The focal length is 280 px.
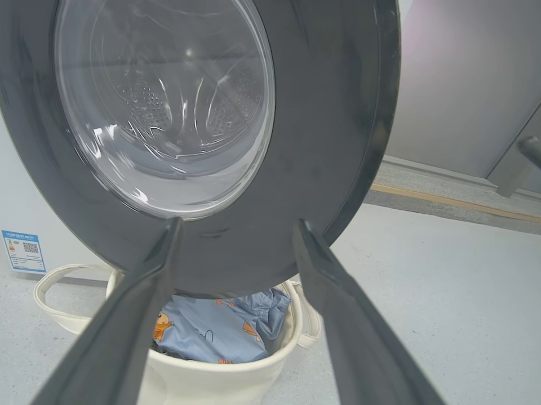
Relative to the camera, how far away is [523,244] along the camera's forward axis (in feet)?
4.609

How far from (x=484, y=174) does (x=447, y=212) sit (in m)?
0.580

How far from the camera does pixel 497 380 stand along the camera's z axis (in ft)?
2.291

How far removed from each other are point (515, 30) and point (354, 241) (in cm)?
127.9

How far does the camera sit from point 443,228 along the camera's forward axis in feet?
4.370

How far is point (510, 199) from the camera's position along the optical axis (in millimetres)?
1617

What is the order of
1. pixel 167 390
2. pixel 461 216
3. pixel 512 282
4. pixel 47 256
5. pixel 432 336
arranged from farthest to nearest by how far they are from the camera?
pixel 461 216
pixel 512 282
pixel 432 336
pixel 47 256
pixel 167 390

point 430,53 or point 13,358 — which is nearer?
point 13,358

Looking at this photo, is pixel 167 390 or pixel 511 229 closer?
pixel 167 390

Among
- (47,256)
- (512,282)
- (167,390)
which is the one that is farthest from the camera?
(512,282)

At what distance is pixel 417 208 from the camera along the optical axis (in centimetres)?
138.7

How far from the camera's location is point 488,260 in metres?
1.185

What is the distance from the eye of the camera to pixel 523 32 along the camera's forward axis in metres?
1.293

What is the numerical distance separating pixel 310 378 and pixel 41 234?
60.7 cm

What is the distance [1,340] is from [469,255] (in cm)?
150.6

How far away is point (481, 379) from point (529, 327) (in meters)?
0.380

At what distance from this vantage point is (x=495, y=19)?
4.087 feet

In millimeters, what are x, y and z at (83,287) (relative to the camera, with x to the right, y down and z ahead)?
(-419, 193, 587)

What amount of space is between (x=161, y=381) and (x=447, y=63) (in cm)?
165.3

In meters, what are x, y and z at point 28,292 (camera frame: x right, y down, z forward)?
(-0.519, 0.195, 0.544)

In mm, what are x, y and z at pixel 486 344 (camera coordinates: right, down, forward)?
(594, 393, 792)

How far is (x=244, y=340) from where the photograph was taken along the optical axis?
0.396 meters

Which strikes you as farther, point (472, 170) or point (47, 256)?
point (472, 170)
